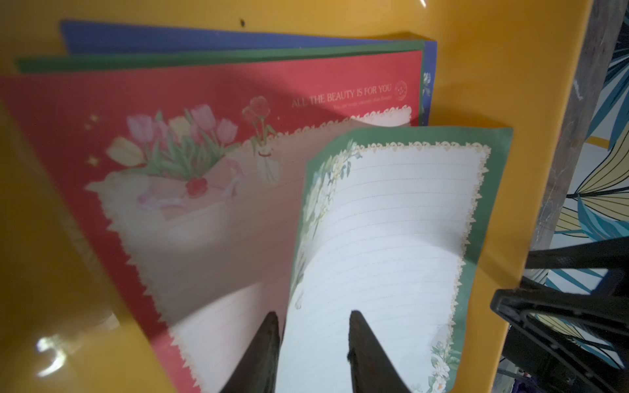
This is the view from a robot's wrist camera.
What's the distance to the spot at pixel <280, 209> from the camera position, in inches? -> 4.3in.
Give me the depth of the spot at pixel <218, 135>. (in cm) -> 8.6cm.
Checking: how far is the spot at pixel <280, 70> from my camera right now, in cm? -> 9.3cm.
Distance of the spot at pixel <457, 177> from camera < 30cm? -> Yep.
